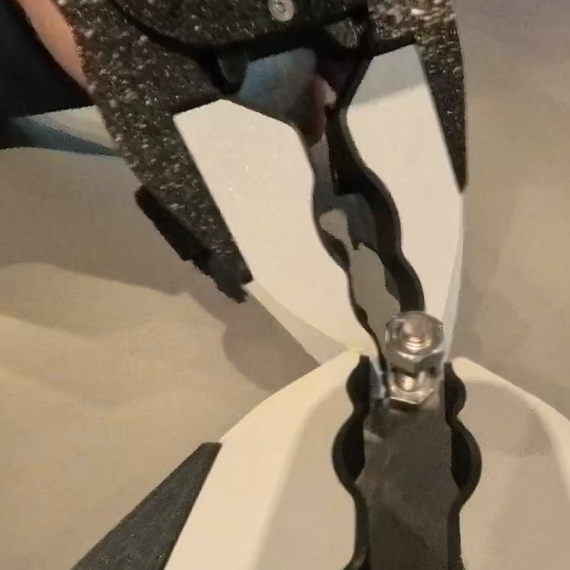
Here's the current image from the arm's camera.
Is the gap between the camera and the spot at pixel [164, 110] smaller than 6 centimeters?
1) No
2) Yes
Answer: 1
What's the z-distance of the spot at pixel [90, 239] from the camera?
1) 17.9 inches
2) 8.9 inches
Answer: 2
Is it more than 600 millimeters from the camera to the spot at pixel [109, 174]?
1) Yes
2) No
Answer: 2
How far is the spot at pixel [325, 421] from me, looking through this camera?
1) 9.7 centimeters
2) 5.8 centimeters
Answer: 1
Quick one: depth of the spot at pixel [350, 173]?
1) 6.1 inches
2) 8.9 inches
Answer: 1
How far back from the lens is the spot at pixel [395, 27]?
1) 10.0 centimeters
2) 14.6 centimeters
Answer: 2
